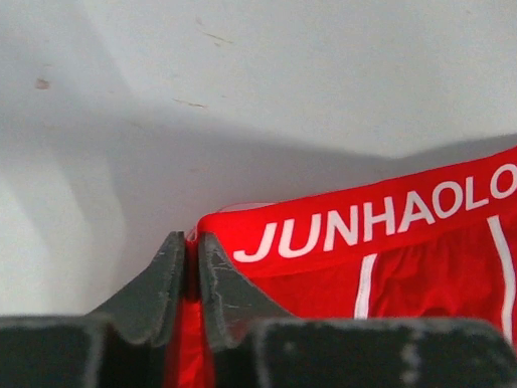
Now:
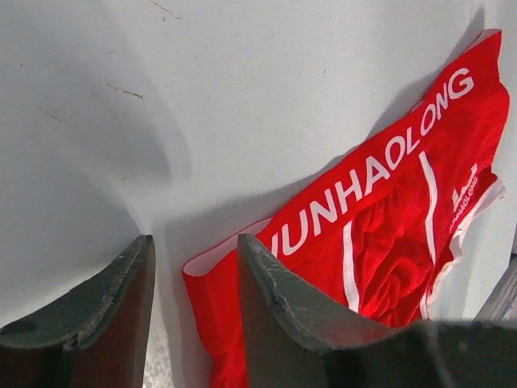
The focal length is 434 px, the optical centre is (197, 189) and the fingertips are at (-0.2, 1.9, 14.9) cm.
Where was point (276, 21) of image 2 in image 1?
[323, 39]
